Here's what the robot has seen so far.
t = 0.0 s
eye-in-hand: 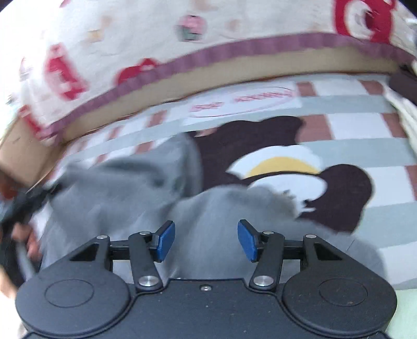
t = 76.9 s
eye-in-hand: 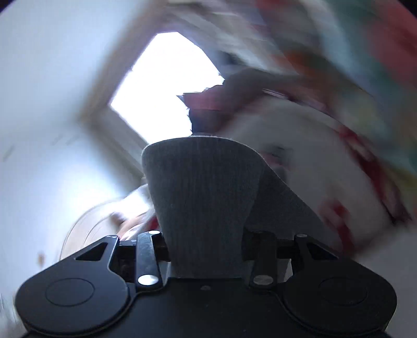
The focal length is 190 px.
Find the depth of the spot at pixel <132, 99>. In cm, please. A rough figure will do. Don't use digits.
Two hundred forty-one centimetres.
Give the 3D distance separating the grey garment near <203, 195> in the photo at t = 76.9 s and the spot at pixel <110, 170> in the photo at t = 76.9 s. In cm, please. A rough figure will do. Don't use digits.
Two hundred eighty-two centimetres.
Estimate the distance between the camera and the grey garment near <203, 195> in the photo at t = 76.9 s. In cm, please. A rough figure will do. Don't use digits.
Ten centimetres.
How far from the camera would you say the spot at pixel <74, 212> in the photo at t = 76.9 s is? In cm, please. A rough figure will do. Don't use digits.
One hundred ninety-two centimetres.
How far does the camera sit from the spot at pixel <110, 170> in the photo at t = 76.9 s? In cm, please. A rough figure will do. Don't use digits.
Two hundred fifty-six centimetres.
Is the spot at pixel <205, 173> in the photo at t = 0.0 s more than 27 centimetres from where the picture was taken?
Yep.
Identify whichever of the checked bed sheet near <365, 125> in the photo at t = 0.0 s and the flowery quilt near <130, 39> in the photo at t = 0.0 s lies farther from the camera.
The flowery quilt.
